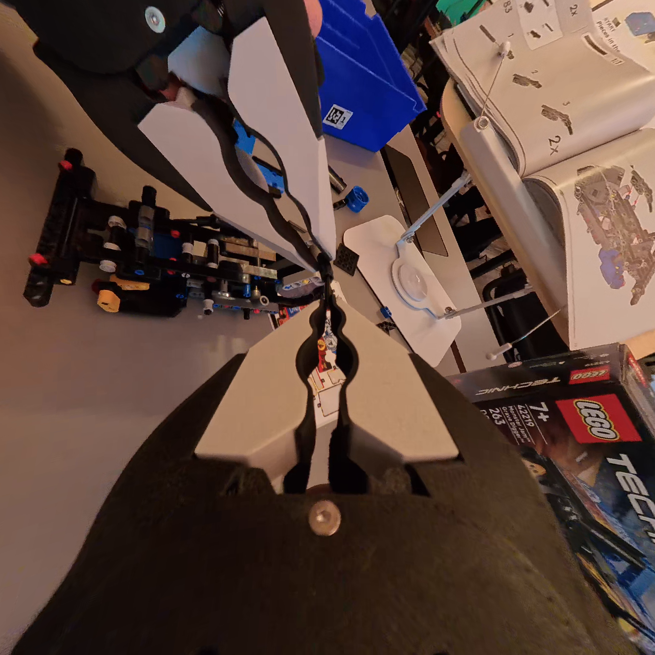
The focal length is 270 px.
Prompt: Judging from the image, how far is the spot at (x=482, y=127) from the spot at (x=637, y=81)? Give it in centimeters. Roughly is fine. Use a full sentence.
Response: The straight-line distance between the spot at (x=482, y=127) and the spot at (x=637, y=81) is 13 cm.

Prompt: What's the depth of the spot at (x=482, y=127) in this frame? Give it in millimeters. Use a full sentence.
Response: The camera is separated from the spot at (x=482, y=127) by 263 mm.

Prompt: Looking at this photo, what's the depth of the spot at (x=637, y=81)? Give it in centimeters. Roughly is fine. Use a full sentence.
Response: The distance between the lens and the spot at (x=637, y=81) is 24 cm.

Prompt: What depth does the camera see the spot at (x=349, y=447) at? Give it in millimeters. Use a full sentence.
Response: The distance from the camera to the spot at (x=349, y=447) is 77 mm.

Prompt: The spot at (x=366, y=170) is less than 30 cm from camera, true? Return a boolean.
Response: false

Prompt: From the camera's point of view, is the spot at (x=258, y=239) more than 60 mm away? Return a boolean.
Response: true

